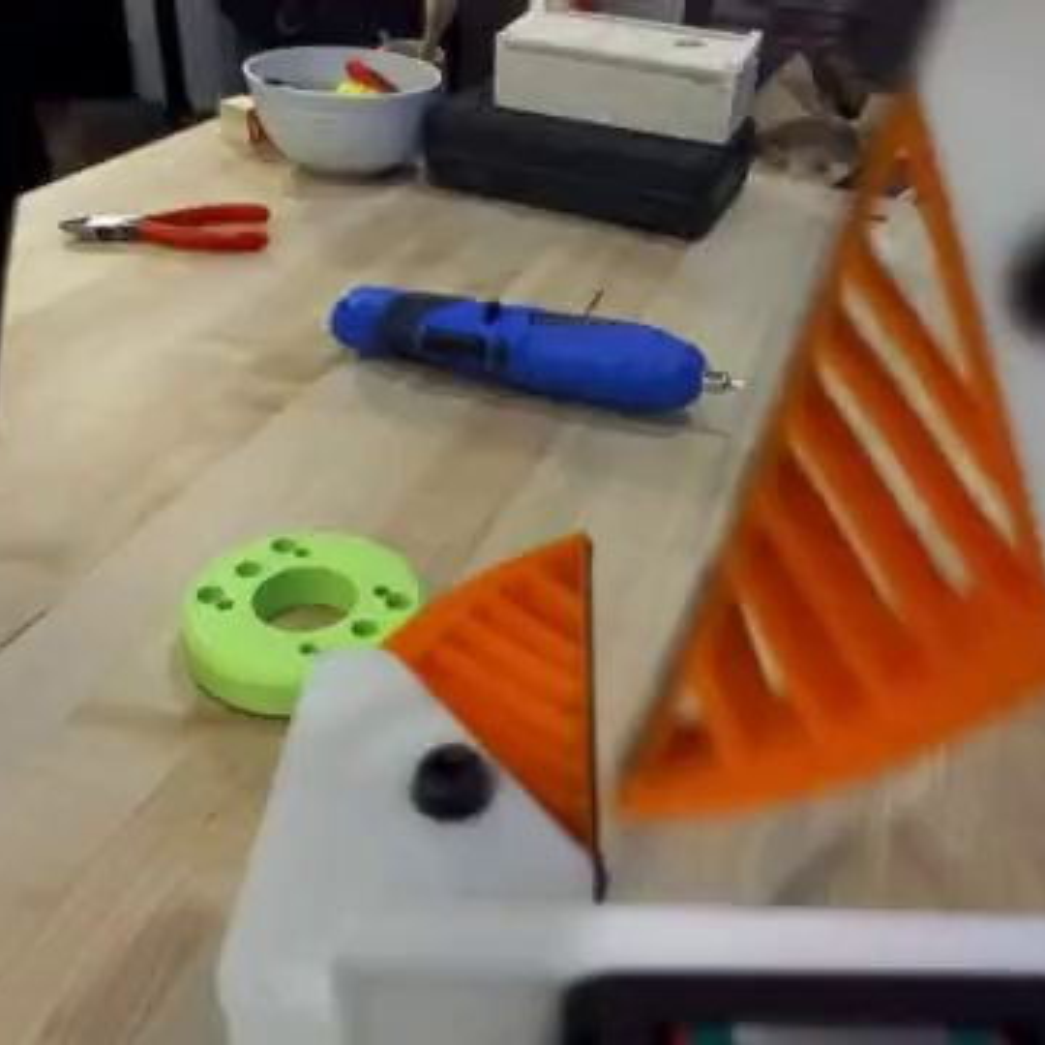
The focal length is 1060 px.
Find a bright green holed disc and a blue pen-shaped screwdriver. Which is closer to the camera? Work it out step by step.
Bright green holed disc: at (294, 616), depth ~ 41.2 cm
Blue pen-shaped screwdriver: at (509, 346), depth ~ 55.7 cm
Depths: 41.2 < 55.7
Answer: bright green holed disc
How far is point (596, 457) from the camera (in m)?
0.532
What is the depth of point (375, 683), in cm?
12.2
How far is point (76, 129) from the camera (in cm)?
231.8
